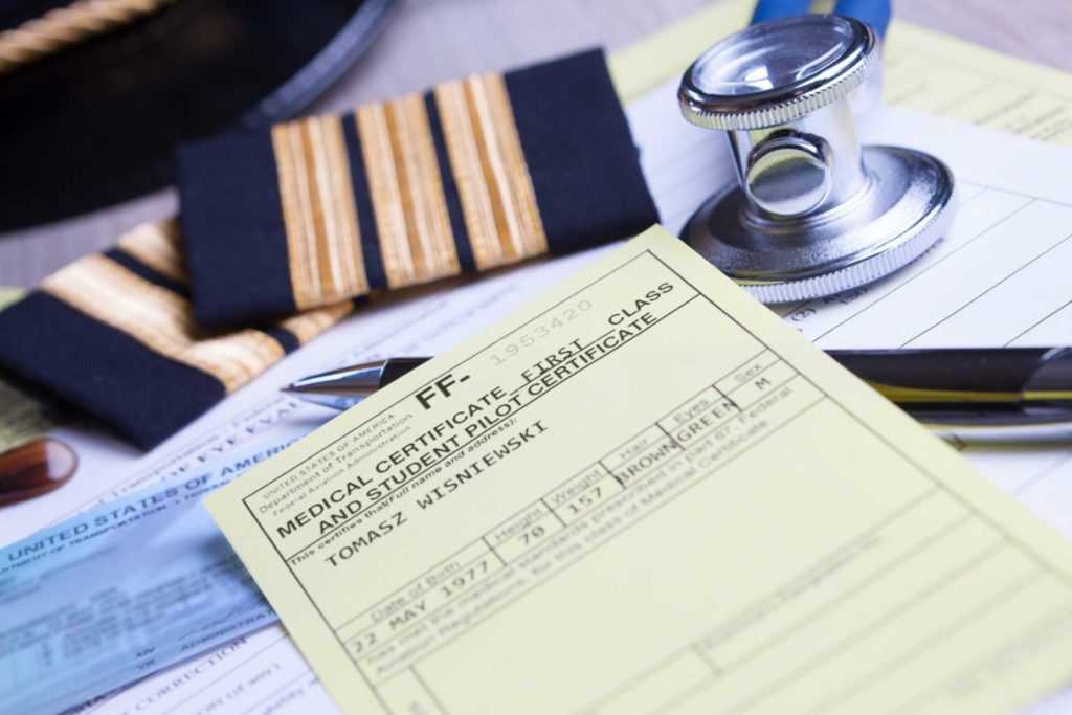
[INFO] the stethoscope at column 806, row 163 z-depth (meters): 0.26
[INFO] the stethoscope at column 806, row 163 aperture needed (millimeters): 42
